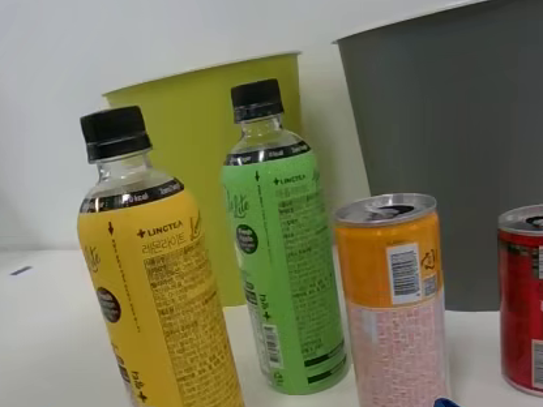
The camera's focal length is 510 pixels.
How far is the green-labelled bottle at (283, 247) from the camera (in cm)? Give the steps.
True size ≈ 20.4 cm
Edge pixels: (252, 82), (310, 391)
Size in pixels = √((310 - 252)² + (391 - 82)²) = 314 px
Depth = focal length × true size / size in pixels = 510 × 20.4 / 314 = 33.1 cm
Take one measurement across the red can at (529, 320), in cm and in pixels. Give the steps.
True size ≈ 11.1 cm
Edge pixels: (529, 206), (529, 391)
Size in pixels = 391 - 206 = 185 px
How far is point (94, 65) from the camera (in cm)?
70.2
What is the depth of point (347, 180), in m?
0.60
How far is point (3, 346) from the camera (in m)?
0.54
